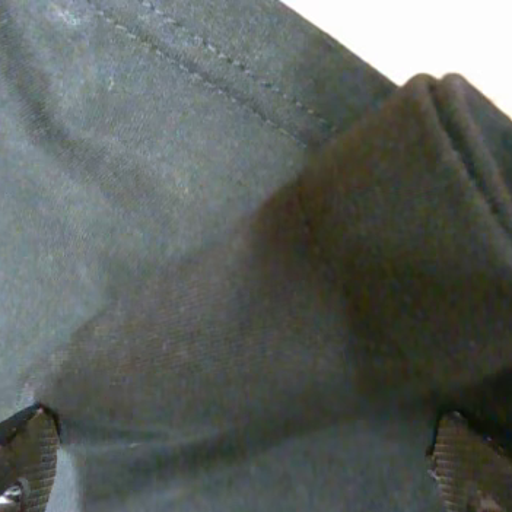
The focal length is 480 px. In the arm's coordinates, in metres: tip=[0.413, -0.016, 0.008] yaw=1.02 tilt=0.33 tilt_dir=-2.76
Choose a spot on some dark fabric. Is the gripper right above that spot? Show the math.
Dark fabric: at (69, 165)
Where the gripper would land: (258, 406)
Gap right in the image ~ -0.049 m
Gap up in the image ~ 0.052 m
Image right, in the arm's axes = (cos(yaw), sin(yaw)) = (cos(1.02), sin(1.02)) = (0.523, 0.852)
Image up, in the arm's axes = (-sin(yaw), cos(yaw)) = (-0.852, 0.523)
Move = gap right * image right + gap up * image up = -0.049 * (0.523, 0.852) + 0.052 * (-0.852, 0.523) = (-0.070, -0.015) m
Target = tip + move = (0.413, -0.016) + (-0.070, -0.015) = (0.343, -0.031) m
Length of the move = sqrt((-0.070)**2 + (-0.015)**2) = 0.072 m
Lined up (within 0.02 m)? 0.072 >= 0.02, so no
